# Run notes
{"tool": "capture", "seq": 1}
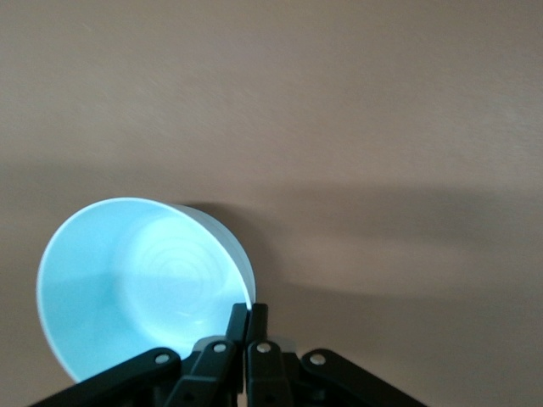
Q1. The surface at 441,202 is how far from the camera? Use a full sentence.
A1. The distance from the camera to the surface at 441,202 is 7.3 in.

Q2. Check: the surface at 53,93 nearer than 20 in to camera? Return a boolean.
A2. True

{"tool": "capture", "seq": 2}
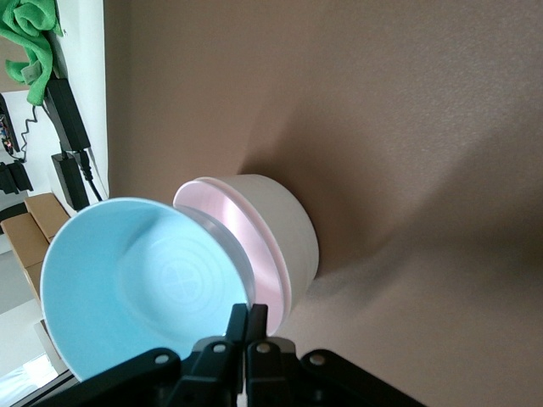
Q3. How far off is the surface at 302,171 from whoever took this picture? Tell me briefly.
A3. The depth at the surface at 302,171 is 8.7 in.

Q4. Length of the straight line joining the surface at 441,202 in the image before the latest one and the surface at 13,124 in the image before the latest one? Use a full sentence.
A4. Measured point to point, the surface at 441,202 in the image before the latest one and the surface at 13,124 in the image before the latest one are 10.4 in apart.

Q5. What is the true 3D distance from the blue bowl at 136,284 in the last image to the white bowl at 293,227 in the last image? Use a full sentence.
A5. The segment joining the blue bowl at 136,284 in the last image and the white bowl at 293,227 in the last image has a length of 4.0 in.

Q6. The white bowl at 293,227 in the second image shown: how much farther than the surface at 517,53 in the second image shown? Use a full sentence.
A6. Behind the surface at 517,53 in the second image shown, at a greater camera distance, sits the white bowl at 293,227 in the second image shown, by 3.3 in.

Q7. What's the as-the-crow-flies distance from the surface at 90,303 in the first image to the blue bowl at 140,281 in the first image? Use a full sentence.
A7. The surface at 90,303 in the first image and the blue bowl at 140,281 in the first image are 1.1 in apart.

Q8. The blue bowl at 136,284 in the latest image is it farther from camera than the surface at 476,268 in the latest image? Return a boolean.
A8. True

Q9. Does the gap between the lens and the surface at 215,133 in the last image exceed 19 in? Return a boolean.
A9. False

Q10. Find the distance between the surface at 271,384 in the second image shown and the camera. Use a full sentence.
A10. Looking through the camera, the surface at 271,384 in the second image shown is about 3.6 in away.

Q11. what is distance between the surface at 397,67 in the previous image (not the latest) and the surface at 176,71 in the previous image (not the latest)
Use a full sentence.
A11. A string stretched from the surface at 397,67 in the previous image (not the latest) to the surface at 176,71 in the previous image (not the latest) would measure 4.9 in.

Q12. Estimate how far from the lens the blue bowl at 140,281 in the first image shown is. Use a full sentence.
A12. The blue bowl at 140,281 in the first image shown lies at roughly 7.8 in from the camera.

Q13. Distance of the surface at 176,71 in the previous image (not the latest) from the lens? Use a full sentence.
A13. The camera is separated from the surface at 176,71 in the previous image (not the latest) by 7.5 in.

